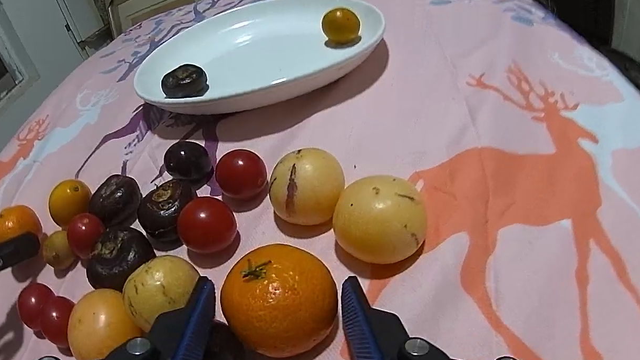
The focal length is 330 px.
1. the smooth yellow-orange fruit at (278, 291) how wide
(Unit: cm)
4.3
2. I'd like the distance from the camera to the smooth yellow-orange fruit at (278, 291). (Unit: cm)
10.9
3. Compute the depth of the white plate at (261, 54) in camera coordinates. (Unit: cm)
32.0
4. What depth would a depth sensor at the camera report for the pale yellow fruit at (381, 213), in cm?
12.8
